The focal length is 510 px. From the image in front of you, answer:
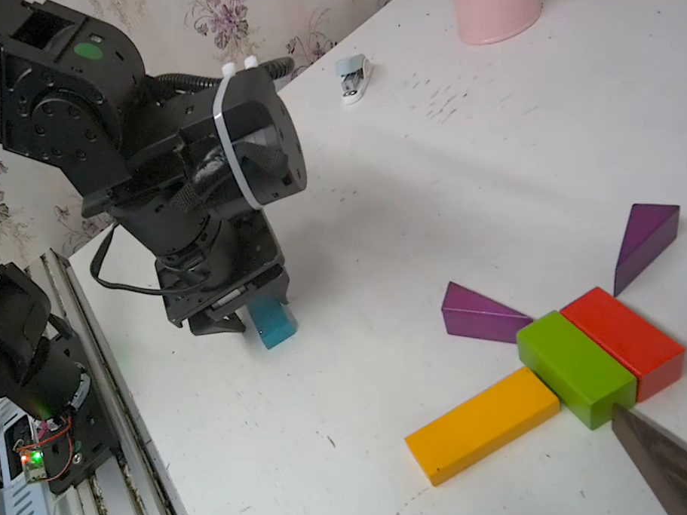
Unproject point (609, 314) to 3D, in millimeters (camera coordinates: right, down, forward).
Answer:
(158, 34, 356)

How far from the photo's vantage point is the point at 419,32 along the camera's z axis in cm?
75.0

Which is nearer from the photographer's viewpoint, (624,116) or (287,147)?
(287,147)

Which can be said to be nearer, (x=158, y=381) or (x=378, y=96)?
(x=158, y=381)

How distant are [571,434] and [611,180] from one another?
218 mm

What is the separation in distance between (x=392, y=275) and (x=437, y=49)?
1.194 feet

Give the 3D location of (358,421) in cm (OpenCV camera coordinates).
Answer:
(0.8, 11.3, 37.8)

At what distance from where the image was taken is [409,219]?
0.507 meters

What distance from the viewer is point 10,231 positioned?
637 millimetres

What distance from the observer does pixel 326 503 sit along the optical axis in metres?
0.342

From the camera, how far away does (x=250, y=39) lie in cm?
78.4

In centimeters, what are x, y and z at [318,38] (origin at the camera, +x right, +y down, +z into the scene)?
(-5.0, -33.2, 86.0)

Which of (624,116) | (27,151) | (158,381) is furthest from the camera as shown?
(624,116)

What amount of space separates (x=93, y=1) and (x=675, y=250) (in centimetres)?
66.5

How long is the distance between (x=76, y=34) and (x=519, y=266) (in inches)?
13.82

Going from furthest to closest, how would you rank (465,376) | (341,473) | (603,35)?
(603,35), (465,376), (341,473)

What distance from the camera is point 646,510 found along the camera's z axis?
304 millimetres

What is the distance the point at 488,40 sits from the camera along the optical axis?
676 mm

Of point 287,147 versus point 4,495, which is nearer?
point 287,147

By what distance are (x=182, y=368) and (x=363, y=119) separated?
1.182 feet

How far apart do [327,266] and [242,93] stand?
0.234 metres

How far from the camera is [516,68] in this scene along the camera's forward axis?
2.042 ft

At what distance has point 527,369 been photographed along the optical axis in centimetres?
36.0
